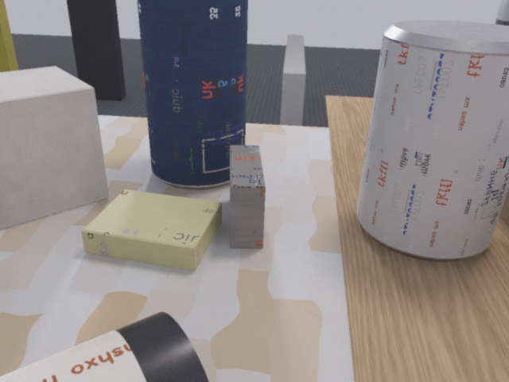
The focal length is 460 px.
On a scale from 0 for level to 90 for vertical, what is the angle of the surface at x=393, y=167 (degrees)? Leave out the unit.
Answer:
90
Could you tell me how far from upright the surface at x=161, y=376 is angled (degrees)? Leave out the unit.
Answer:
63
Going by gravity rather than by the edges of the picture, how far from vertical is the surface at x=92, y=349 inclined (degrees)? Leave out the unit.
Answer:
73
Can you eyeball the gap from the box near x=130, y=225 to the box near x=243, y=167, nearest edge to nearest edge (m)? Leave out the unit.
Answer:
0.005
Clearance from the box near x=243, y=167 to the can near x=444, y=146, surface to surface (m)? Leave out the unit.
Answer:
0.056
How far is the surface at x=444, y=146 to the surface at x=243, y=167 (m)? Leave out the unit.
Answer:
0.100
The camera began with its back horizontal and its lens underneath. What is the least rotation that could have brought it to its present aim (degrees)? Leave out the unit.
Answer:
62
